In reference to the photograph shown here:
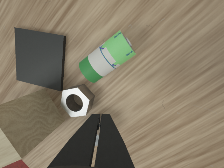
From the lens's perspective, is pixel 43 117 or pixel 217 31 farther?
pixel 43 117

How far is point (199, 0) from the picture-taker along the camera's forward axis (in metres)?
0.108

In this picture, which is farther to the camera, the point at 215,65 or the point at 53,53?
the point at 53,53

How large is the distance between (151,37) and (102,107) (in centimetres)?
9.3

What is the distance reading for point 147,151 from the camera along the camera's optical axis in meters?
0.152

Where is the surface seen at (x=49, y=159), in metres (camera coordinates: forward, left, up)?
(0.193, 0.095, -0.114)

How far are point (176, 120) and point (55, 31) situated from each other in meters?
0.165

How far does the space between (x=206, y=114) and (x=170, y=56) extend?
0.068m

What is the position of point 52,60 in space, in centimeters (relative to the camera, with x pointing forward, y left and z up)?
(14.7, 6.8, 2.7)

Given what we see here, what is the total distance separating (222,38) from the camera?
11.0cm

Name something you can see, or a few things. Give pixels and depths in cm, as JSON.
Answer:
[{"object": "battery", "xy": [107, 57], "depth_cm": 11.0}, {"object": "nut", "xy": [72, 104], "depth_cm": 15.1}, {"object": "block", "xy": [26, 125], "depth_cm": 12.4}, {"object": "tile", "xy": [40, 58], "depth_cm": 15.0}]

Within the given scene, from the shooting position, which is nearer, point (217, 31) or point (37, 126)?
point (217, 31)

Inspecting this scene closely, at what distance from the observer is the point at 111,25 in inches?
5.05

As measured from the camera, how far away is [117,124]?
153 mm

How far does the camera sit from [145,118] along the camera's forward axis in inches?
5.63

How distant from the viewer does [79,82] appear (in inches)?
5.95

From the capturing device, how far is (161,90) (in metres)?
0.132

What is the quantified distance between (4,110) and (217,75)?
7.73 inches
